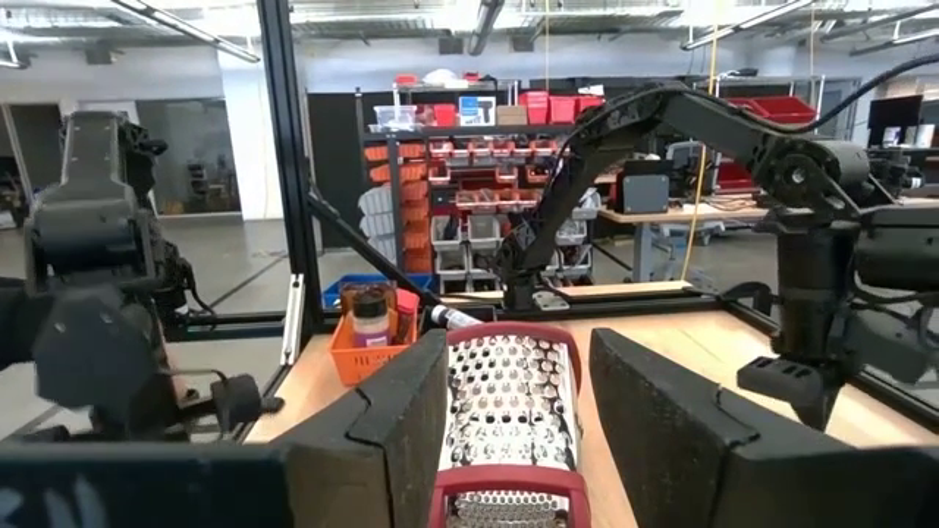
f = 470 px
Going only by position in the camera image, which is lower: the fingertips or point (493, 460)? Point (493, 460) is lower in the camera image.
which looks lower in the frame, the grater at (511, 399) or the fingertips In the frame, the grater at (511, 399) appears lower than the fingertips.
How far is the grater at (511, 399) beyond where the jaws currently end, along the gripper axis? The grater at (511, 399) is 24.0 centimeters ahead.
